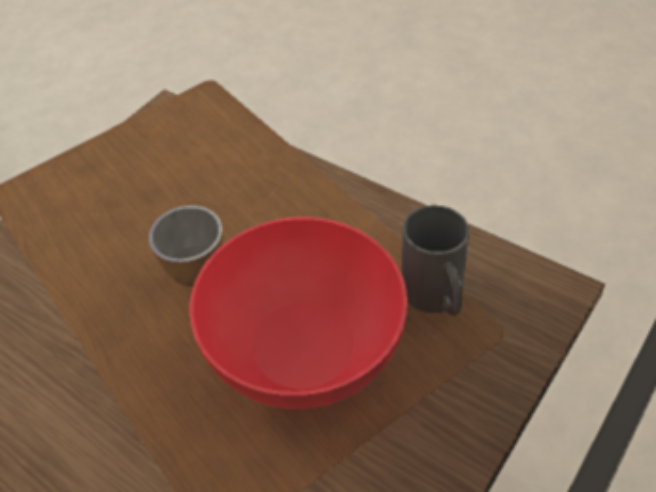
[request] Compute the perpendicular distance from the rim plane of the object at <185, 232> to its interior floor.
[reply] 62mm.
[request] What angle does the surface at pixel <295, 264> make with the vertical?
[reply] 39°.
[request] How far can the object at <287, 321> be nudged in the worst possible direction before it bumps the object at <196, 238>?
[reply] 32mm.
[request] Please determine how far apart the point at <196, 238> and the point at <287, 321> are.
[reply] 178mm.
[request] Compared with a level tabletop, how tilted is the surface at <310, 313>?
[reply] 0°.
